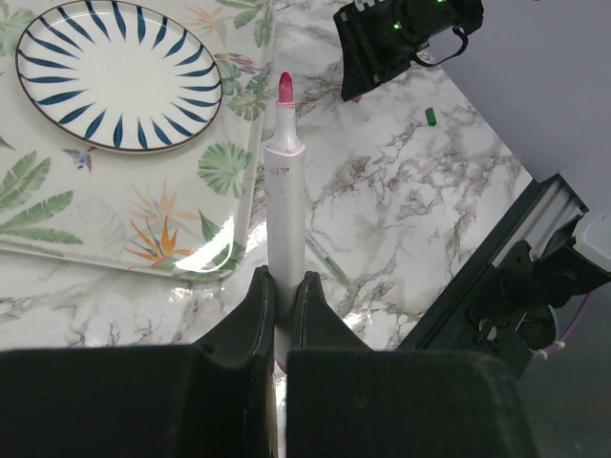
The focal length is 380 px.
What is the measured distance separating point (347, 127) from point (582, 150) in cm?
44.7

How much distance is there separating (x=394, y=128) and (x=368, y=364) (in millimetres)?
594

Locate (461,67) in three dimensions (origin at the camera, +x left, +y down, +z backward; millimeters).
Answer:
(-299, -324, -722)

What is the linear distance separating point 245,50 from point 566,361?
25.49 inches

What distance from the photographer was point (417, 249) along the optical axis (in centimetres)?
51.5

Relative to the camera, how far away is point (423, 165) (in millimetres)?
581

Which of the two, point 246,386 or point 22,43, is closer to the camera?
point 246,386

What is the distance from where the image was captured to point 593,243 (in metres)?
0.410

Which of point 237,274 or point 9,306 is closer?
point 9,306

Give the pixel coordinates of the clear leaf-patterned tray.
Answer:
[115,229]

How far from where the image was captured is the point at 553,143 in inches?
26.96

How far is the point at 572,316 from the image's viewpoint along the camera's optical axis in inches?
23.23

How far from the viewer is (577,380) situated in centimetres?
54.4

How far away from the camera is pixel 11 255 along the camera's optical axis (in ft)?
1.069

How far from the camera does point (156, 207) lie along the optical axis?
386 millimetres

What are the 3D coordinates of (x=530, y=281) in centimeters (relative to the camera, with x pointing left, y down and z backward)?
(-29.6, 6.4, -49.3)

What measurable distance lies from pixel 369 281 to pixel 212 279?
194mm

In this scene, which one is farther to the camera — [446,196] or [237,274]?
[446,196]
